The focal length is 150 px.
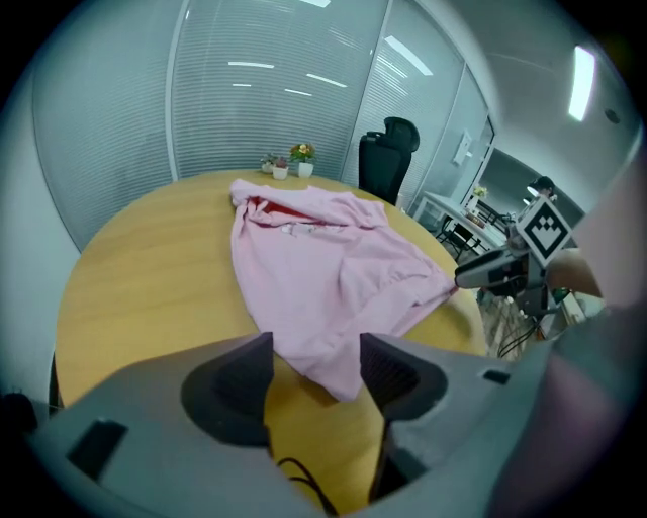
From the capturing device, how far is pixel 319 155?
0.911 metres

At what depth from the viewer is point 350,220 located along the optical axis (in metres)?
0.350

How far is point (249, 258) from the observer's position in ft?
0.666

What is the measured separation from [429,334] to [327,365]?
15.8 centimetres

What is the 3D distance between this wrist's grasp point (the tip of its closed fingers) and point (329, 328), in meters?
0.041

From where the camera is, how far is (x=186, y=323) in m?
0.125

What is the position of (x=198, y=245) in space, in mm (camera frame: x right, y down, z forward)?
(-204, -22, 212)

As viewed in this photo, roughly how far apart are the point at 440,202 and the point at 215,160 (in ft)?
5.797

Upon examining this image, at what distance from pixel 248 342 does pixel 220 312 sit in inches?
4.04

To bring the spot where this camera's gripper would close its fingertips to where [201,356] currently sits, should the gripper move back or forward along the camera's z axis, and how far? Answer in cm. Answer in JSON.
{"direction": "back", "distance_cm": 6.2}

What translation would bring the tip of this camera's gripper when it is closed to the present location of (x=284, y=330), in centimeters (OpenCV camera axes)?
(-4.4, 1.7, 2.9)

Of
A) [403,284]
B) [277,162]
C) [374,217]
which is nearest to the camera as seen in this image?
[403,284]

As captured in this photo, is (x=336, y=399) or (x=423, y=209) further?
(x=423, y=209)

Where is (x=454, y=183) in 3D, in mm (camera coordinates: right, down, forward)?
(2099, -1190, 1818)

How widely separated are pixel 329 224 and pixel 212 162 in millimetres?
848

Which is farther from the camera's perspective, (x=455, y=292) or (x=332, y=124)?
(x=332, y=124)

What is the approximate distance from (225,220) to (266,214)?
0.094 m

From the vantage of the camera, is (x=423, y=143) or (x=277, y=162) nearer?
(x=277, y=162)

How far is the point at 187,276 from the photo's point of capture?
6.55 inches

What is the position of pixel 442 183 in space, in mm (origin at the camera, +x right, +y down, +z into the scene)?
(1674, -1045, 1669)

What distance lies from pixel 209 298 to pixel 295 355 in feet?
0.398

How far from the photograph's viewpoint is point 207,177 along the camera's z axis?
1.535 ft

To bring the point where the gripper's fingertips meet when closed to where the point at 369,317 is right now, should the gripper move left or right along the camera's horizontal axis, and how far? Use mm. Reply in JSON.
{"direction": "right", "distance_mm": 46}

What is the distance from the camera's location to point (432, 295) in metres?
0.211

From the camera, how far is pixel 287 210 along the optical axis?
29.3 centimetres

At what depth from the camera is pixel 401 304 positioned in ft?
0.617

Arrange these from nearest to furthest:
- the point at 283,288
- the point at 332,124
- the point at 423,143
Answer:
the point at 283,288 < the point at 332,124 < the point at 423,143
